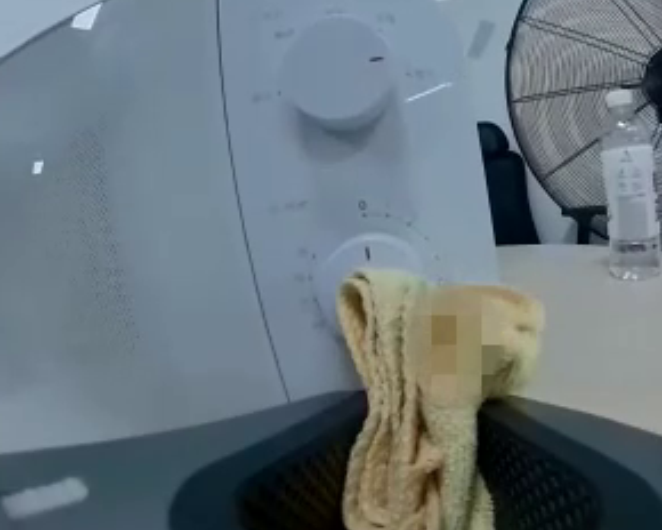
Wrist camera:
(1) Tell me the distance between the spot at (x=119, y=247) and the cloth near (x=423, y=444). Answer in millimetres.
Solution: Roughly 139 millimetres.
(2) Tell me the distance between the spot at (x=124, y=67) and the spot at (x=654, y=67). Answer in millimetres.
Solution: Roughly 861 millimetres.
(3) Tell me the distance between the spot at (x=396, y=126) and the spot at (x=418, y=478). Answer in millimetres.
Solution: Roughly 109 millimetres.
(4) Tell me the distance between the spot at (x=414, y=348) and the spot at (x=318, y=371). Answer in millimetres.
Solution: Roughly 66 millimetres.
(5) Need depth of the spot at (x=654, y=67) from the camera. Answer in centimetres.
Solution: Roughly 43.4 centimetres.
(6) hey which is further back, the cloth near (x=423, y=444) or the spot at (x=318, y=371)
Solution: The spot at (x=318, y=371).
